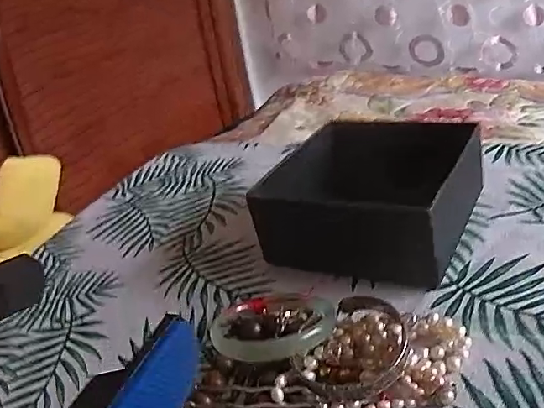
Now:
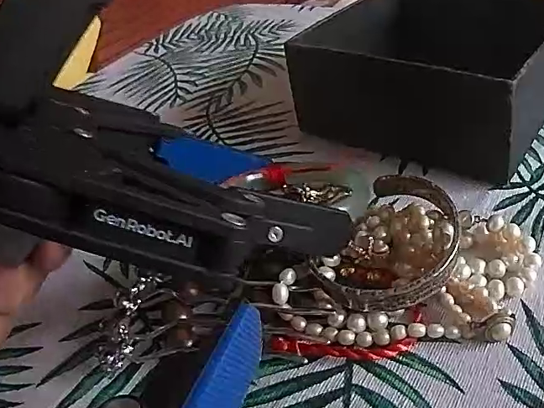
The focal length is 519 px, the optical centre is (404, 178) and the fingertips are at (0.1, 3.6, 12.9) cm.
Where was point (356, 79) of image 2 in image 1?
[306, 220]
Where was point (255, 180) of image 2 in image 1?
[243, 310]
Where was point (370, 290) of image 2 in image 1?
[344, 384]
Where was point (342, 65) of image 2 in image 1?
[293, 211]
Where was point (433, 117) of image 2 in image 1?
[372, 244]
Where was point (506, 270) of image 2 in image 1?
[445, 353]
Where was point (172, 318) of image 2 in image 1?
out of view
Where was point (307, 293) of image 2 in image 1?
[297, 391]
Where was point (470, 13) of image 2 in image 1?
[391, 149]
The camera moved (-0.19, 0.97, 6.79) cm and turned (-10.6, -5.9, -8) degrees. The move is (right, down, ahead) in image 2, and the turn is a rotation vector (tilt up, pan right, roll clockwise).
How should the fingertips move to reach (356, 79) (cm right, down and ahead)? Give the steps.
Match in image 1: (306, 220)
Lens distortion: too large to triangulate
Estimated depth ≈ 25.6 cm
Right of the camera = (x - centre x) × depth / focal length = (356 - 404) × 25.6 / 519 = -2.4 cm
Down from the camera = (y - centre y) × depth / focal length = (79 - 178) × 25.6 / 519 = -4.9 cm
Offset = (right, down, depth) - fingertips = (-2.4, -4.9, 25.6) - (0.1, 3.6, 12.9) = (-2.5, -8.5, 12.7) cm
Between the fingers? no
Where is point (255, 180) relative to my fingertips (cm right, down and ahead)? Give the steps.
Match in image 1: (243, 310)
Lens distortion: too large to triangulate
Estimated depth ≈ 24.4 cm
Right of the camera ≈ -7.2 cm
Down from the camera ≈ 0.1 cm
Offset = (right, down, depth) - fingertips = (-7.2, 0.1, 24.4) - (0.1, 3.6, 12.9) = (-7.3, -3.5, 11.5) cm
Between the fingers? no
